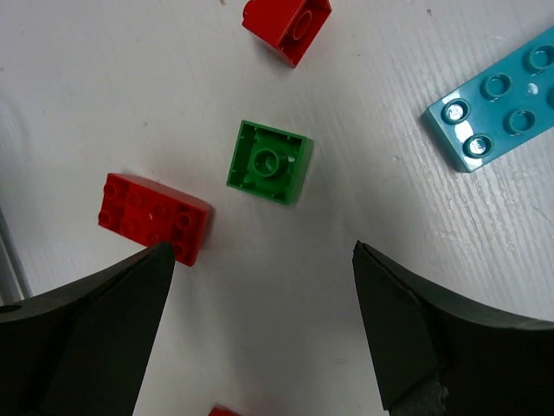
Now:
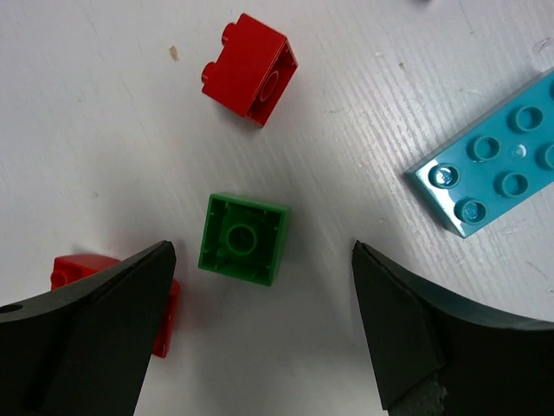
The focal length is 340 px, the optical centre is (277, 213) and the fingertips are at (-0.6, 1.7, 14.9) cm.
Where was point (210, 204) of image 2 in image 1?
[241, 128]
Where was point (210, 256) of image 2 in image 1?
[237, 176]
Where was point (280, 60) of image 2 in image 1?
[314, 1]
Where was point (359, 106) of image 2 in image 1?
[385, 50]
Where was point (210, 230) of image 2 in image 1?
[240, 152]
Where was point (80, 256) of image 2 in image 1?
[128, 175]
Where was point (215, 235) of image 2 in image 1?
[244, 158]
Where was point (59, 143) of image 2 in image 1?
[118, 78]
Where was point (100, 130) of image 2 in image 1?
[154, 67]
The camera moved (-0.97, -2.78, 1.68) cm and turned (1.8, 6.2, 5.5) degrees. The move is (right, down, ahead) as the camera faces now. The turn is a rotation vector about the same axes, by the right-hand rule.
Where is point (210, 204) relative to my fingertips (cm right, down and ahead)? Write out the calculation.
Match in image 1: (241, 128)
Lens distortion: small
With the camera's turn undone = (241, 128) rotated by (-1.8, -6.2, -5.5) degrees = (196, 143)
Disparity in y = 143 - 204 = -61 px
Pixels from centre = 143 - 213 = -70 px
Depth = (focal length * move down - pixels from centre * move ahead) / disparity = (340 * (-2.78) - (-70) * 1.68) / (-61) = (-945.2 - (-117.6)) / (-61) = -827.6 / (-61) = 13.6 cm
Right of the camera = (x - centre x) * depth / focal length = (210 - 277) * 13.6 / 340 = -2.7 cm
Down from the camera = (y - centre y) * depth / focal length = (204 - 213) * 13.6 / 340 = -0.4 cm
From the fingertips = (right, down, depth) - fingertips = (-2.7, -0.4, 13.6) - (-0.6, 1.7, 14.9) = (-2.1, -2.1, -1.3) cm
Would the fingertips close on that exact spot? no
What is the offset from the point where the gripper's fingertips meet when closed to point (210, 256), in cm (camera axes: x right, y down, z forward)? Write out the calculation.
Match in image 1: (237, 176)
Lens distortion: small
With the camera's turn undone = (237, 176) rotated by (-1.8, -6.2, -5.5) degrees = (196, 192)
Disparity in y = 192 - 256 = -64 px
Pixels from centre = 192 - 213 = -21 px
Depth = (focal length * move down - pixels from centre * move ahead) / disparity = (340 * (-2.78) - (-21) * 1.68) / (-64) = (-945.2 - (-35.28)) / (-64) = -909.92 / (-64) = 14.2 cm
Right of the camera = (x - centre x) * depth / focal length = (210 - 277) * 14.2 / 340 = -2.8 cm
Down from the camera = (y - centre y) * depth / focal length = (256 - 213) * 14.2 / 340 = 1.8 cm
From the fingertips = (right, down, depth) - fingertips = (-2.8, 1.8, 14.2) - (-0.6, 1.7, 14.9) = (-2.2, 0.1, -0.7) cm
Would the fingertips close on that exact spot? maybe
